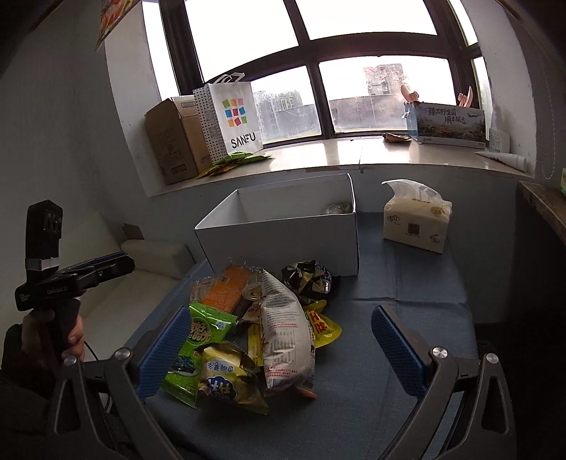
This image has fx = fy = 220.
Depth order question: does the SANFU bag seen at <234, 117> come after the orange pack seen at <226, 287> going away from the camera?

yes

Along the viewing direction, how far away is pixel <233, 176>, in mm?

661 millimeters

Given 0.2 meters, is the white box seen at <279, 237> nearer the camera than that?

no

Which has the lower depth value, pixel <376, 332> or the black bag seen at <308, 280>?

pixel <376, 332>

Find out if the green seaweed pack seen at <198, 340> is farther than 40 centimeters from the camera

no

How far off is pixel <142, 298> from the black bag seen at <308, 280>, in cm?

96.3 centimeters

